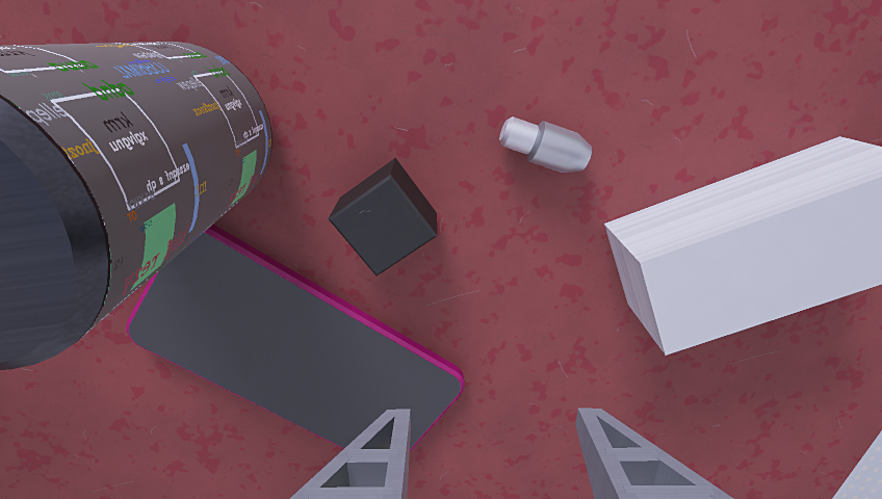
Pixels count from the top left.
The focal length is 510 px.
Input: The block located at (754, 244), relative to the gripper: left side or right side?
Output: right
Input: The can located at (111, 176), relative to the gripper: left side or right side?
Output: left
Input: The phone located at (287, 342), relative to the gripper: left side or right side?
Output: left
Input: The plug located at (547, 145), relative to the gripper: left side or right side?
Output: right
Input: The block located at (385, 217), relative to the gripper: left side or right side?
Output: left
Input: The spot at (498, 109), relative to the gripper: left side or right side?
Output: right
